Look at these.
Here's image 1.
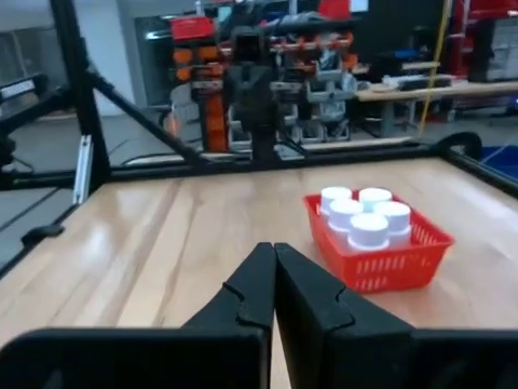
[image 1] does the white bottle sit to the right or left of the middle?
Right
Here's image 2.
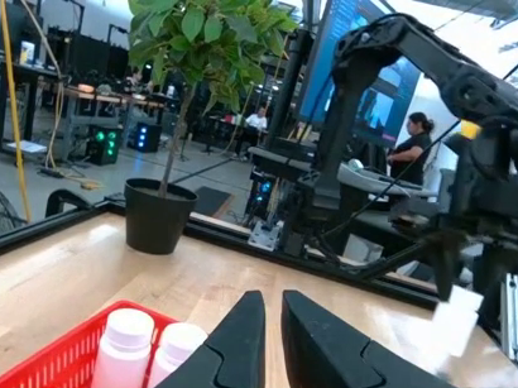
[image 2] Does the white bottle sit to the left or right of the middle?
Left
